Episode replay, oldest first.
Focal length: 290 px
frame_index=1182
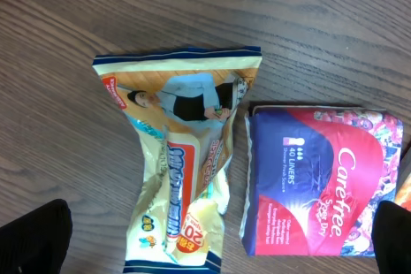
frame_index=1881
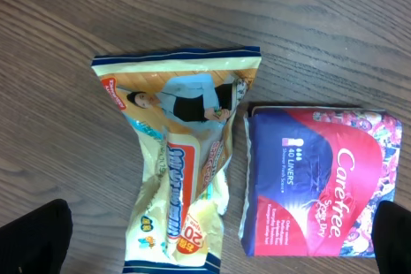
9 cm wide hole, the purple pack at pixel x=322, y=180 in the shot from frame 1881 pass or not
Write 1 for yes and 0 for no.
0
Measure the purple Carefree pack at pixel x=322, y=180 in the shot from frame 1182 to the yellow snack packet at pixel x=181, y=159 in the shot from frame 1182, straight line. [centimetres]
11.2
